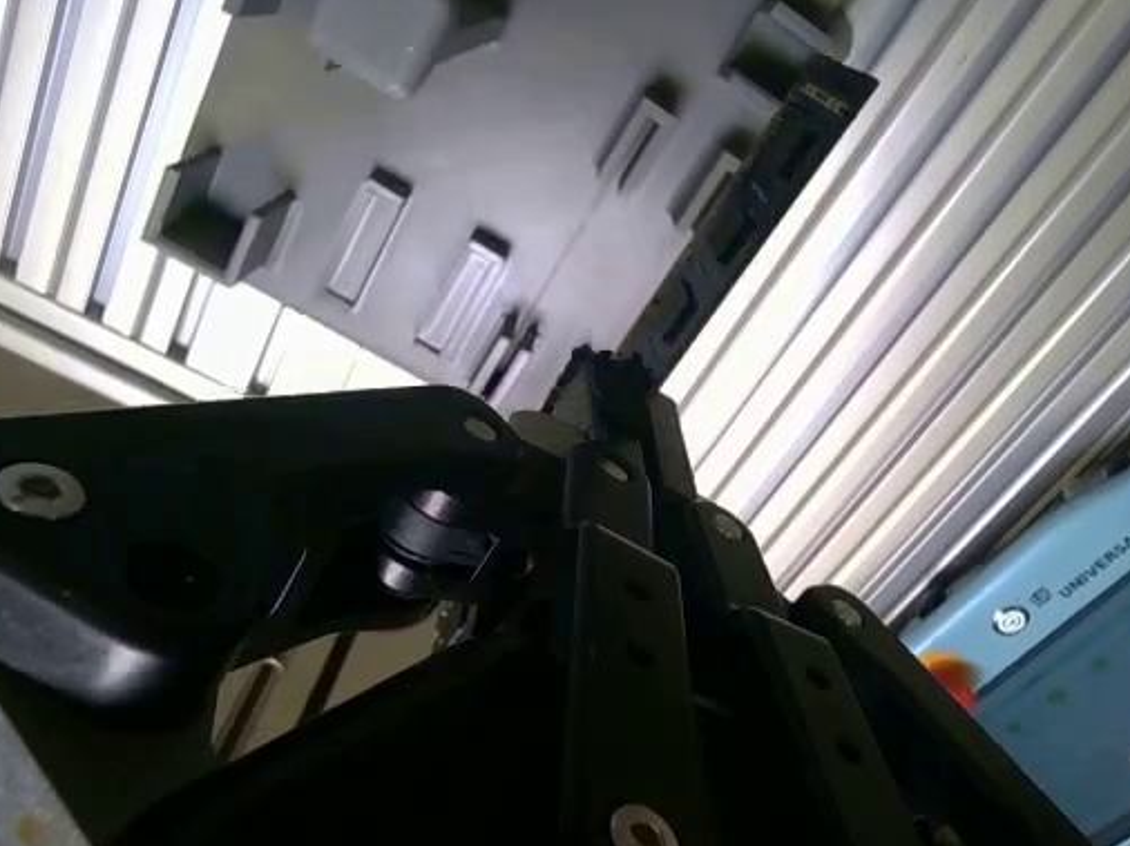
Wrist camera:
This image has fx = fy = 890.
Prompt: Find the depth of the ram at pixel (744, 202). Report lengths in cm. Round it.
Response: About 15 centimetres.

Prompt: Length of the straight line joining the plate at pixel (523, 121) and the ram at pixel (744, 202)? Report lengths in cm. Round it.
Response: About 22 centimetres, straight-line.

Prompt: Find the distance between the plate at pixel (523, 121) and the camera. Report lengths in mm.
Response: The depth is 348 millimetres.

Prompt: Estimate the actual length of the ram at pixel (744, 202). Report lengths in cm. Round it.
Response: 6 centimetres.

